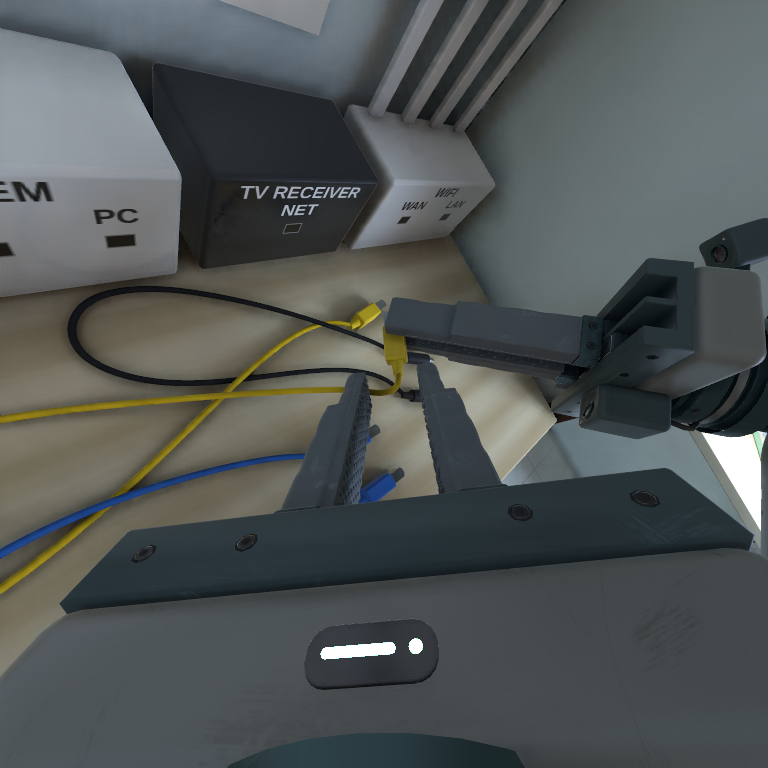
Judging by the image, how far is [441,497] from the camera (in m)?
0.075

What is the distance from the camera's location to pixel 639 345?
0.149m

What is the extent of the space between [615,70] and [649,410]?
32.6 centimetres

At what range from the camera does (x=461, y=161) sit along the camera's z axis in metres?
0.348

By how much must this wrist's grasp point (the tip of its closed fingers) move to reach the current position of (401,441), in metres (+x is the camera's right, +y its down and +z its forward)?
(0.009, 0.050, 0.088)

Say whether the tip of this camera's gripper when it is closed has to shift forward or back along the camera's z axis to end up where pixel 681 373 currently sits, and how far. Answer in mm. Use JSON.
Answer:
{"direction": "back", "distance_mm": 49}

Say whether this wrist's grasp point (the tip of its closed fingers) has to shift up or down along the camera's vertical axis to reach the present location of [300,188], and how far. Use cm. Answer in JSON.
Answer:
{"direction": "up", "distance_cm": 13.3}

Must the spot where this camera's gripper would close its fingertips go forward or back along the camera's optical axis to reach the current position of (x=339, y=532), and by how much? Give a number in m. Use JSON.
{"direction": "back", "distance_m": 0.137}

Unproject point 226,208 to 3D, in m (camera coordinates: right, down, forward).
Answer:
(-0.098, -0.110, 0.208)

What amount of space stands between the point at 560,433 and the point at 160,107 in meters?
2.123

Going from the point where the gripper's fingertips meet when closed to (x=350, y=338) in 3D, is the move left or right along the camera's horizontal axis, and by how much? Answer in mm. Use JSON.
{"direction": "left", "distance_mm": 37}

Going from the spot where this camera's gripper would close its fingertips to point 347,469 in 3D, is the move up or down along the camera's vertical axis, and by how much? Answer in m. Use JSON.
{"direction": "down", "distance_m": 0.029}

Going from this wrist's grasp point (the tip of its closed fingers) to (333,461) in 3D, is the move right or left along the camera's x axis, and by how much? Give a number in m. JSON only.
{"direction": "left", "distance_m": 0.024}

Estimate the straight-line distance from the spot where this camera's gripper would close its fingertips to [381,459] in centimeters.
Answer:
9.5

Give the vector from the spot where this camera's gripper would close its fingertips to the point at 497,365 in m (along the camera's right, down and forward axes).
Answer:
(0.073, -0.014, 0.024)

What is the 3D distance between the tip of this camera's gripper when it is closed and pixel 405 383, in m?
0.115

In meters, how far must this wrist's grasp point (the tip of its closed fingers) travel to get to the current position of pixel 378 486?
0.090

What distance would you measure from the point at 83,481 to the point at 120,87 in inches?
8.15

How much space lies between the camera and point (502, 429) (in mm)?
374

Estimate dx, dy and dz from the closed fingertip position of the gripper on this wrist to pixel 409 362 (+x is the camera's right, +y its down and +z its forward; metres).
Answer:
(0.019, -0.022, 0.116)
